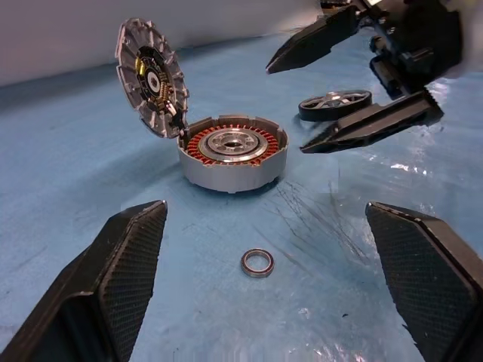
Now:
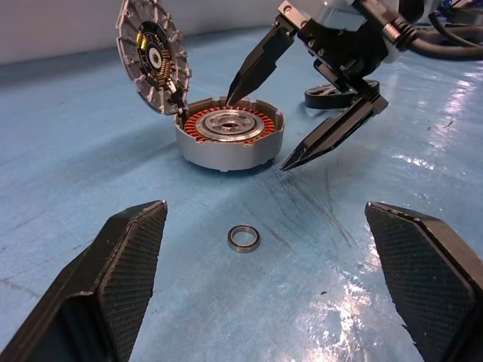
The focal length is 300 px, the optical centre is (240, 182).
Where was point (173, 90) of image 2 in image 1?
[174, 113]
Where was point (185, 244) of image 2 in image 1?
[198, 273]
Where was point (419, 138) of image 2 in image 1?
[414, 146]
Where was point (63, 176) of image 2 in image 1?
[62, 207]
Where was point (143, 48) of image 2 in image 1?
[141, 74]
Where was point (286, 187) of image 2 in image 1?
[292, 205]
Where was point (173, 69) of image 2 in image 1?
[171, 91]
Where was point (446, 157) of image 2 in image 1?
[443, 164]
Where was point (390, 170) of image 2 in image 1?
[392, 181]
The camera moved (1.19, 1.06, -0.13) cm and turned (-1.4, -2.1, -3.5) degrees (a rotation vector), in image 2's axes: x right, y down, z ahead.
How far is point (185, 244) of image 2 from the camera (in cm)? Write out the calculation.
In image 1: (198, 273)
Lens distortion: small
Corrected for the turn = (198, 273) rotated by (1.4, 2.1, 3.5) degrees = (204, 262)
Parallax in x = 204 - 185 = 19 px
Pixels from centre = 204 - 240 = -36 px
Depth = (focal length * move right - pixels from centre * move ahead) / parallax = (300 * 1.19 - (-36) * (-0.13)) / 19 = (357 - 4.68) / 19 = 352.32 / 19 = 18.5 cm
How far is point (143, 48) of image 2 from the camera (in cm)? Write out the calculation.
In image 1: (141, 74)
Lens distortion: small
Corrected for the turn = (141, 74) rotated by (1.4, 2.1, 3.5) degrees = (159, 61)
Parallax in x = 159 - 143 = 16 px
Pixels from centre = 159 - 240 = -81 px
Depth = (focal length * move right - pixels from centre * move ahead) / parallax = (300 * 1.19 - (-81) * (-0.13)) / 16 = (357 - 10.53) / 16 = 346.47 / 16 = 21.7 cm
